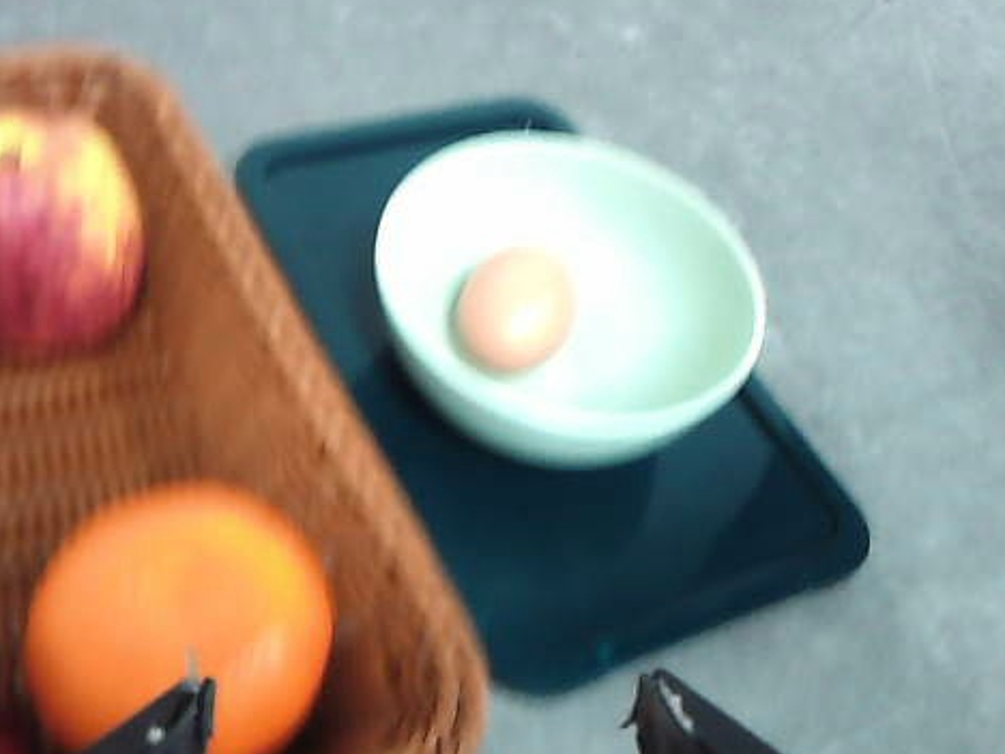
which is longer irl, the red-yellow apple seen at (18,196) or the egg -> the red-yellow apple
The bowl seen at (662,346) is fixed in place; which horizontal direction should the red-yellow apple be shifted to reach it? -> right
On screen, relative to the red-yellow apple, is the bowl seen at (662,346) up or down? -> down
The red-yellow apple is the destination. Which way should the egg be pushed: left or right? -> left
